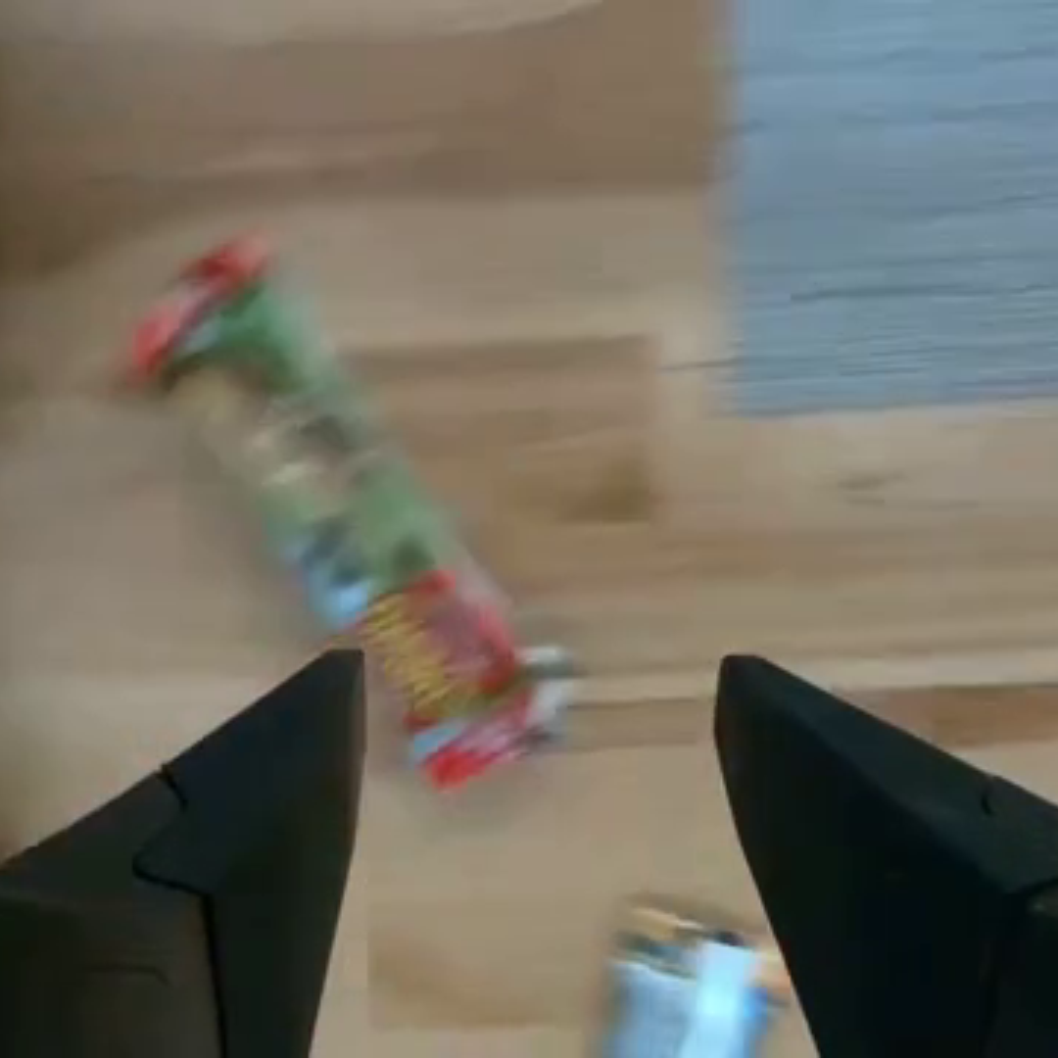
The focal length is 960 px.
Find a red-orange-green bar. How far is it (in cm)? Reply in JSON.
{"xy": [345, 515], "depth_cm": 22.6}
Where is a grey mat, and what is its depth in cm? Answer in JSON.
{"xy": [1050, 192], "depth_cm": 21.1}
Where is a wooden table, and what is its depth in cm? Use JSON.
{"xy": [933, 530], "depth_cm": 22.7}
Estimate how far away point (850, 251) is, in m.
0.214
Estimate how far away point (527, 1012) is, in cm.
25.3
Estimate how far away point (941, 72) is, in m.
0.206
